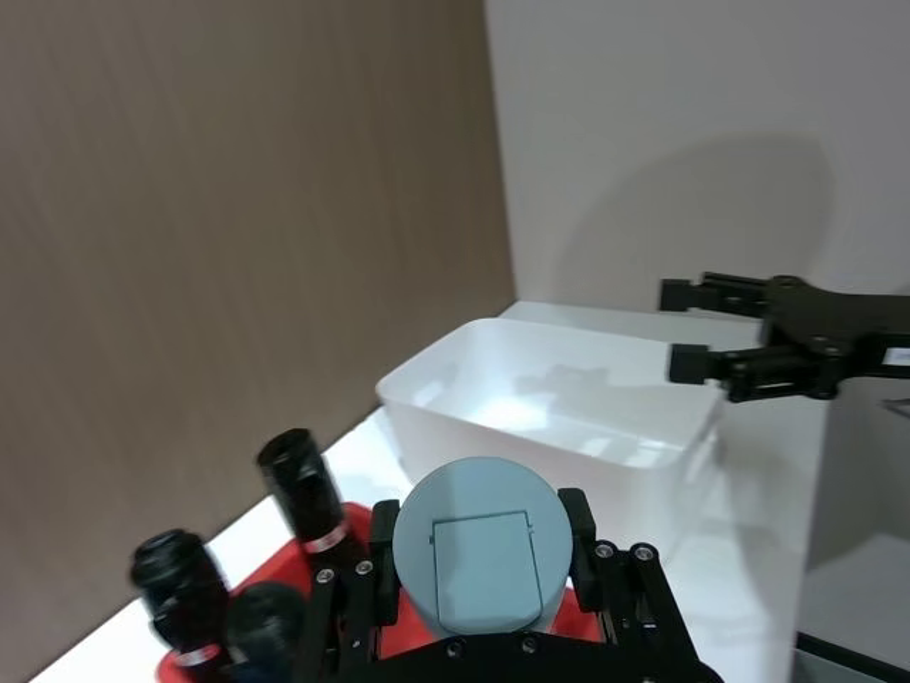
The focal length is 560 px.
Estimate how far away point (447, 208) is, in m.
0.81
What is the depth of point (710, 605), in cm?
41.6
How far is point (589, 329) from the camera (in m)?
0.87
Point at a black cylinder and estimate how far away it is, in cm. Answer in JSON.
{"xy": [175, 575], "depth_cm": 31.0}
